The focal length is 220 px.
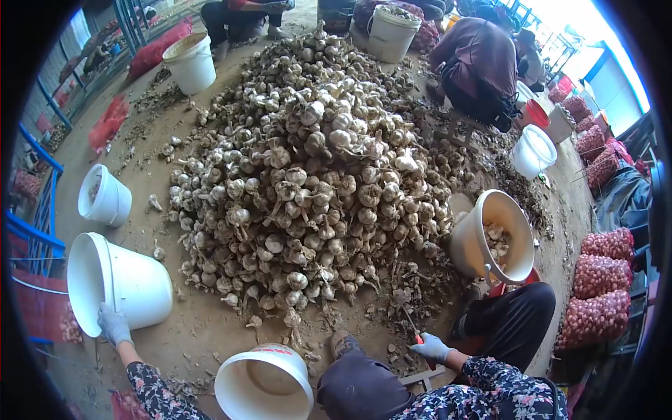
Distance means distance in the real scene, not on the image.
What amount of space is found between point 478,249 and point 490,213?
0.27 m

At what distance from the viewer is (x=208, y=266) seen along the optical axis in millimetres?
601

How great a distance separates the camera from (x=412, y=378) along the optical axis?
576 millimetres

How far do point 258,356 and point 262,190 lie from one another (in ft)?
1.38

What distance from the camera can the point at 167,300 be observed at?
567 mm

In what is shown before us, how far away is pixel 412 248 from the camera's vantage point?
75.3 cm

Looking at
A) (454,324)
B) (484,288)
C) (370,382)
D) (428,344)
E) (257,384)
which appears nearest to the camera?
(370,382)

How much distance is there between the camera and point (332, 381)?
10.19 inches

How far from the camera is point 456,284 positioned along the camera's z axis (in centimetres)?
72.0

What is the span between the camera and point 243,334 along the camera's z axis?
1.973 feet

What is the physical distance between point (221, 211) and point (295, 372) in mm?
485

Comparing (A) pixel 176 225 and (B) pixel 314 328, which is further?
(A) pixel 176 225

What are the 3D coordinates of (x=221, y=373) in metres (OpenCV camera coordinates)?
(-0.292, 0.395, 0.379)

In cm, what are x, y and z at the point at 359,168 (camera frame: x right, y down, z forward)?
(5.9, -12.9, 55.9)

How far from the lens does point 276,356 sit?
42.8cm

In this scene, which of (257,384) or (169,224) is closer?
(257,384)

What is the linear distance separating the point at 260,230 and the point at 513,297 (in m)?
0.72

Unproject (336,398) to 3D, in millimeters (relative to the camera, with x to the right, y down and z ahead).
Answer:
(0, 259, 227)

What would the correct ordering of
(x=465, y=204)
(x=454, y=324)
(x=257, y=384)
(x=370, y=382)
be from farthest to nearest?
(x=465, y=204) > (x=454, y=324) > (x=257, y=384) > (x=370, y=382)

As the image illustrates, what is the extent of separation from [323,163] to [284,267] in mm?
317

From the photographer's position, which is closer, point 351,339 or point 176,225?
point 351,339

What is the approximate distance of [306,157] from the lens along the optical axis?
1.738 feet

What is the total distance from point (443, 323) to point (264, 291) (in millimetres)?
661
